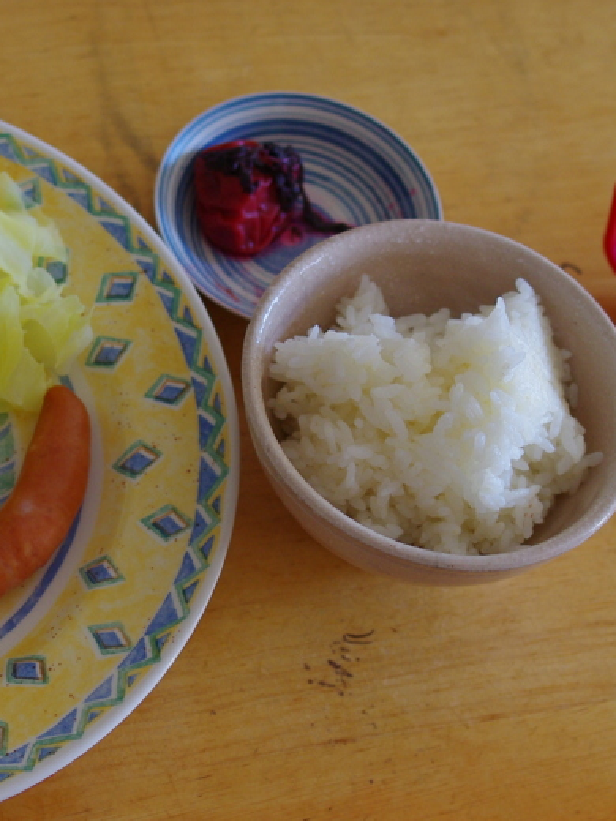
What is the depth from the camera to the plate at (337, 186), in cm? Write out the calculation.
Opposite edges: (171, 251), (397, 134)
Actual size across the line of sight ≈ 8.7 cm
Size in pixels = √((397 − 171)² + (251 − 134)²) = 254 px
Focal length ≈ 2060 px
Distance = focal length × actual size / size in pixels = 2060 × 8.7 / 254 = 70.6 cm
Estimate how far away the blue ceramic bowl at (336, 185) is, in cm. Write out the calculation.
Opposite edges: (168, 247), (392, 131)
Actual size across the line of sight ≈ 8.6 cm
Size in pixels = √((392 − 168)² + (247 − 131)²) = 252 px
Distance = focal length × actual size / size in pixels = 2060 × 8.6 / 252 = 70.3 cm
